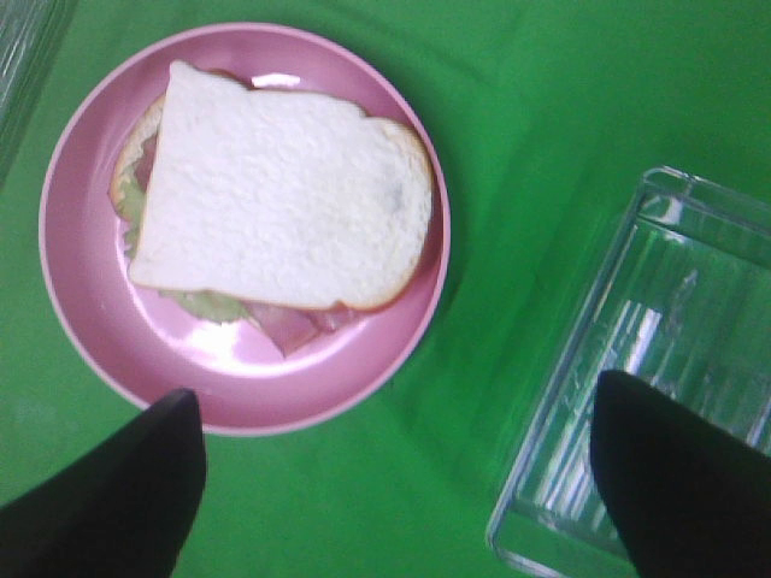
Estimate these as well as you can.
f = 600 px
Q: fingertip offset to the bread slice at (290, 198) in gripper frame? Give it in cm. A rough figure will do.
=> Head 4 centimetres to the left, 0 centimetres up and 17 centimetres forward.
